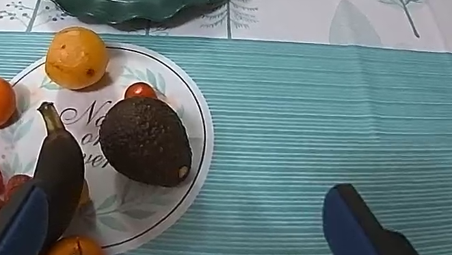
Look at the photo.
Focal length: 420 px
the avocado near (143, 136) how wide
approx. 6.3 cm
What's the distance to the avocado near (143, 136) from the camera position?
approx. 28.4 cm
